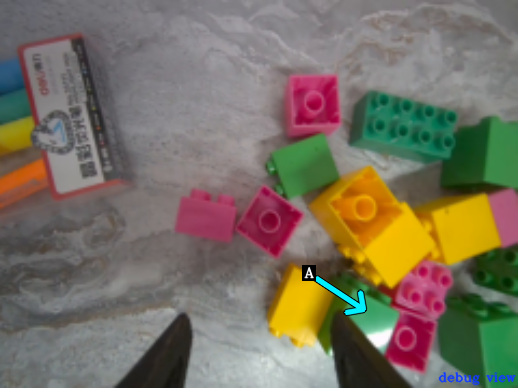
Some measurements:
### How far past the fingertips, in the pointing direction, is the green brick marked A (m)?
0.025 meters

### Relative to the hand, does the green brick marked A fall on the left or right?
Right

